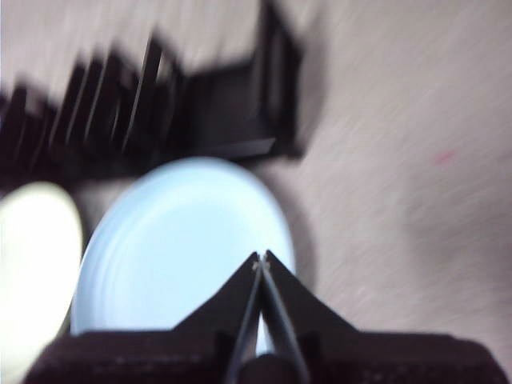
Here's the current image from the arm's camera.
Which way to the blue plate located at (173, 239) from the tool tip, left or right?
left
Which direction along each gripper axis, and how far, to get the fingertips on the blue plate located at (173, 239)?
8.0 centimeters left, then 8.7 centimeters down, then 17.4 centimeters forward
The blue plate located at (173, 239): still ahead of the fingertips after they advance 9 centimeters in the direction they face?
yes
